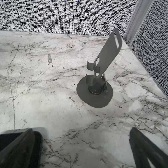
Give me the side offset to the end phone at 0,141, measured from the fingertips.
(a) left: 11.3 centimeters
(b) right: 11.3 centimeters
a
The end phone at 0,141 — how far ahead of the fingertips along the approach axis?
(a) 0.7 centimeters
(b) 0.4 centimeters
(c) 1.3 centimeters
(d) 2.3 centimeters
d
